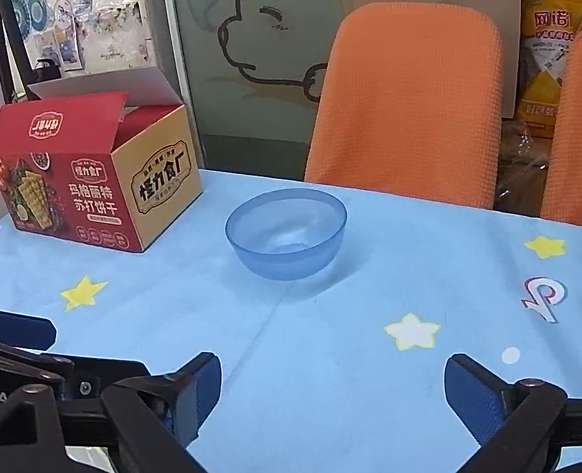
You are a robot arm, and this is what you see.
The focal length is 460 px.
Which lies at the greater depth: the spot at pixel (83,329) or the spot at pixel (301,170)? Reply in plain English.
It's the spot at pixel (301,170).
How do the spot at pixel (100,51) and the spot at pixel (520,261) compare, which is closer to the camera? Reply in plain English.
Going with the spot at pixel (520,261).
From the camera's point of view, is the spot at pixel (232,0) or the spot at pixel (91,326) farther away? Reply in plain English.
The spot at pixel (232,0) is the more distant one.
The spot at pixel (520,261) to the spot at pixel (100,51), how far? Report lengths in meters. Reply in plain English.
Around 1.984 m, point to point.
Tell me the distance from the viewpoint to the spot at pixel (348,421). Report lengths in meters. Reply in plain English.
About 0.260 m from the camera.
